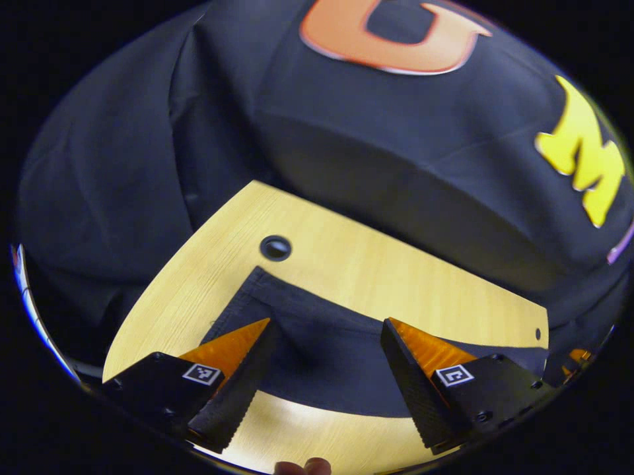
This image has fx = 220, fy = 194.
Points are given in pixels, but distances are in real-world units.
A straight line from the spot at (341, 111) to the spot at (500, 249) would be 436 mm long.
The image puts the spot at (500, 249) at a depth of 325 mm.
distance from the spot at (431, 285) to the spot at (310, 126) is roughly 385 mm
Checking the spot at (220, 355) against the spot at (341, 111), the one with less depth is the spot at (220, 355).
The spot at (310, 126) and the spot at (247, 172) differ in depth, and the closer of them is the spot at (310, 126).
The spot at (277, 357) and the spot at (431, 285) differ in depth, and the closer of them is the spot at (277, 357).
